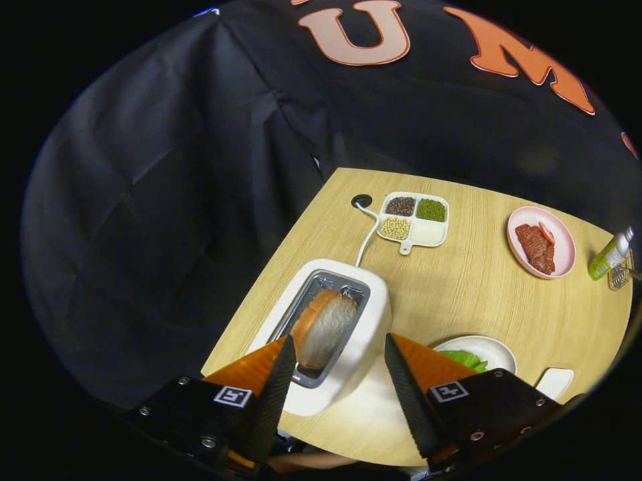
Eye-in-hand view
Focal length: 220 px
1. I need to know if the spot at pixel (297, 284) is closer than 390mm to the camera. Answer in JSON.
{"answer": true}
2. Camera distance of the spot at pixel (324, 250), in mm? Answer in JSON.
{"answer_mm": 514}
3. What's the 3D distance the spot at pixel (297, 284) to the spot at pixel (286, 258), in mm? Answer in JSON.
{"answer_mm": 263}
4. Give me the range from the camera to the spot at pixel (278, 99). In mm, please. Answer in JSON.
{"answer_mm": 687}
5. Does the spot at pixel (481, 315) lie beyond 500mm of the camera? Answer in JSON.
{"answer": false}
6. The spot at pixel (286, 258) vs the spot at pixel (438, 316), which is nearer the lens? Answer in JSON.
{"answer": "spot at pixel (438, 316)"}
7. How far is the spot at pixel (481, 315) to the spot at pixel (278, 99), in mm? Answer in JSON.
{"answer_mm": 1004}
